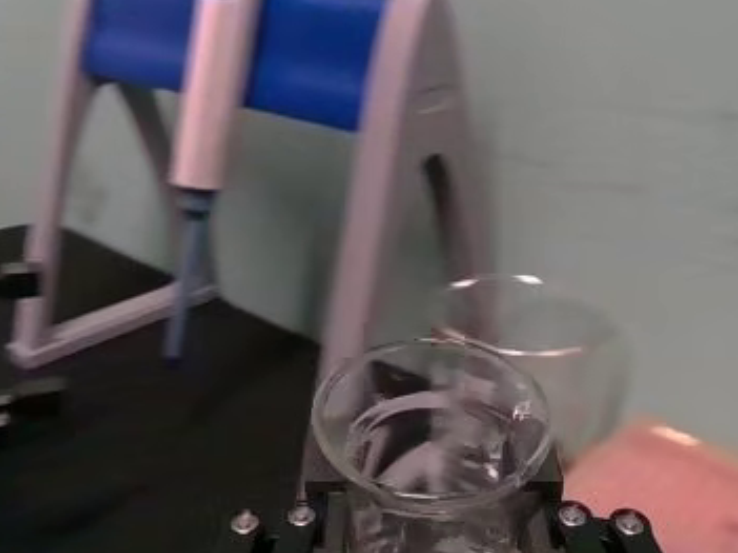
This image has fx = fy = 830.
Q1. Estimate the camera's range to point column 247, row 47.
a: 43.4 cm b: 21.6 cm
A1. a

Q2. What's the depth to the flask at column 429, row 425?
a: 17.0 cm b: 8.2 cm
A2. a

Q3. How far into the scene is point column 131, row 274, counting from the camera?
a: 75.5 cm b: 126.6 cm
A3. a

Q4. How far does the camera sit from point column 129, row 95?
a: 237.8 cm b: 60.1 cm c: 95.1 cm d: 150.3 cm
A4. b

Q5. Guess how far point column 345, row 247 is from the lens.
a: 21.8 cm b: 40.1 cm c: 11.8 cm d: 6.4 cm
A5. b

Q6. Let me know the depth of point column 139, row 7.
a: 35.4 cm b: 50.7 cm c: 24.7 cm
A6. b

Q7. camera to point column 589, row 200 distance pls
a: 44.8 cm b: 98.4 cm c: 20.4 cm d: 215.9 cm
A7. a

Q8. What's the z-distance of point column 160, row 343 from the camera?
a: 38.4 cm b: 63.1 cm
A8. b

